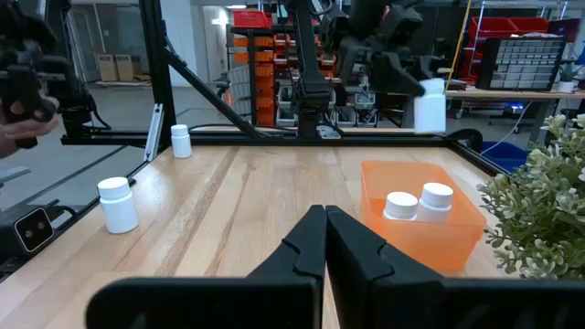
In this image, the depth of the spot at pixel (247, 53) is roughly 253 cm.
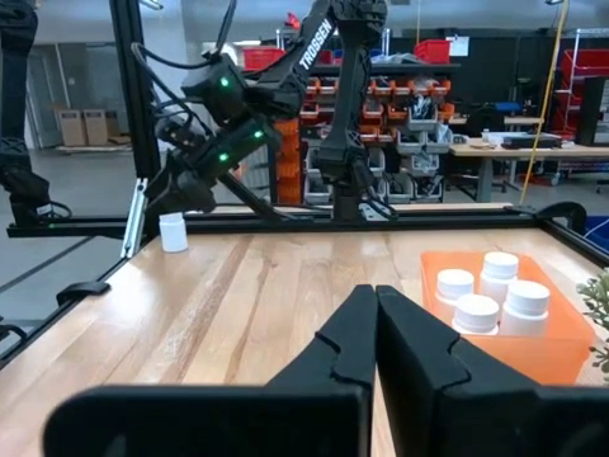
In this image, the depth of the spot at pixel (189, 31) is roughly 440 cm.
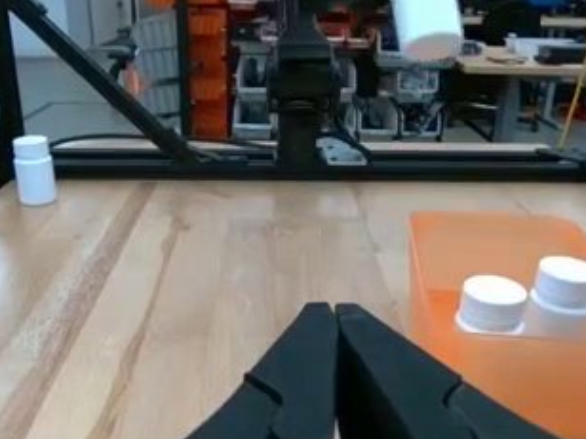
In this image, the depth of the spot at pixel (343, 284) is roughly 49 cm.
